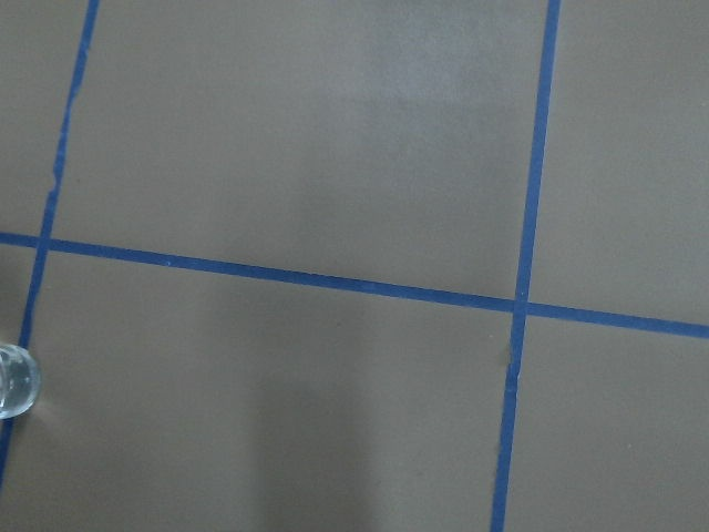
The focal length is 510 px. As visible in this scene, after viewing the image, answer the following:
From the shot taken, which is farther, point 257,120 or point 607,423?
point 257,120

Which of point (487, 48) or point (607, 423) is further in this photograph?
point (487, 48)

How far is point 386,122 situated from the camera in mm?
428

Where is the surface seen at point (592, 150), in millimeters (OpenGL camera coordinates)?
(191, 92, -415)

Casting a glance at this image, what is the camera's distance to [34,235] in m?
0.439

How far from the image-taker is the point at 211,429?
1.355 feet

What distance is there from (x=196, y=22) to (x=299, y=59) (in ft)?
0.323

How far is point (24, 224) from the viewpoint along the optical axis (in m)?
0.440

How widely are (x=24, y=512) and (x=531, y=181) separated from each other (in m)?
0.493

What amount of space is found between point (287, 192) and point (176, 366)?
0.170 meters

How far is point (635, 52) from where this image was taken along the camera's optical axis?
1.379 feet

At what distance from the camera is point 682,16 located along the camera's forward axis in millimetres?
421

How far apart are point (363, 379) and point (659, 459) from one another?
23.3 cm

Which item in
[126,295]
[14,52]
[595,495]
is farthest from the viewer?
[14,52]

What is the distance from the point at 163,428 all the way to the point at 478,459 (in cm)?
25.2

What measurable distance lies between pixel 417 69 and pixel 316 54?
87 mm

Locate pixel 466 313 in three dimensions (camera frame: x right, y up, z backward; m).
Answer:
(0.089, -0.039, -0.409)

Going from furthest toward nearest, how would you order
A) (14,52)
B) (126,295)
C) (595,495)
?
(14,52) > (126,295) > (595,495)

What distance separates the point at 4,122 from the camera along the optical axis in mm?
451

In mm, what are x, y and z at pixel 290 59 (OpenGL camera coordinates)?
(-56, 176, -439)

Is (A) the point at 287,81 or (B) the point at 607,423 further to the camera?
(A) the point at 287,81

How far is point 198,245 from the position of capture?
0.428m

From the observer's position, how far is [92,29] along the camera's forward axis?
0.454 m
